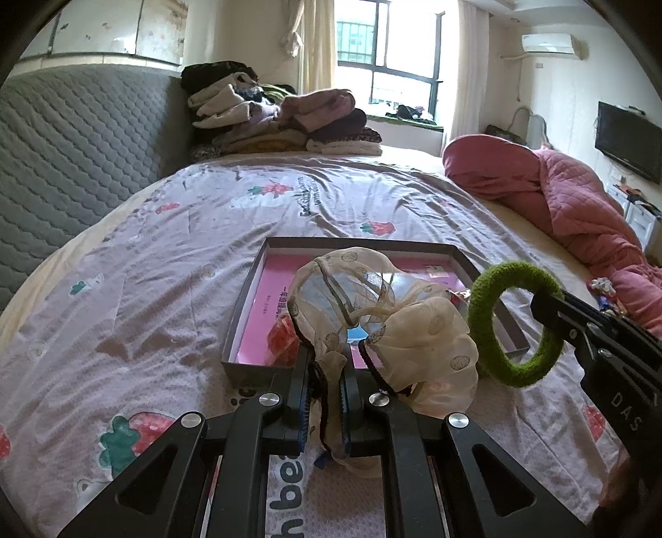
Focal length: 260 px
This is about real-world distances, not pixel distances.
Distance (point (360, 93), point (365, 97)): 80 mm
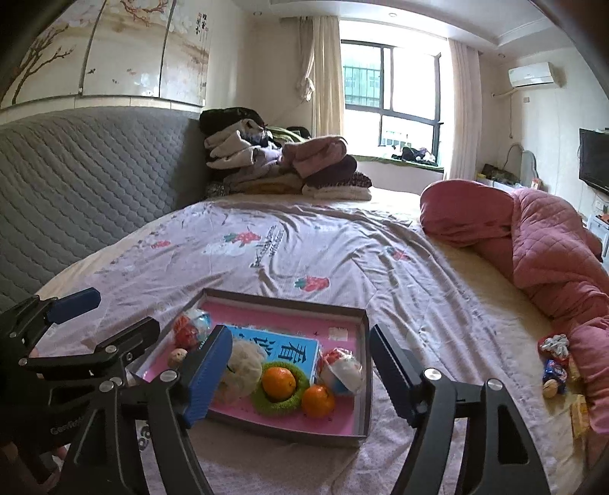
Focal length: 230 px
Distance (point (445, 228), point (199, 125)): 1518 mm
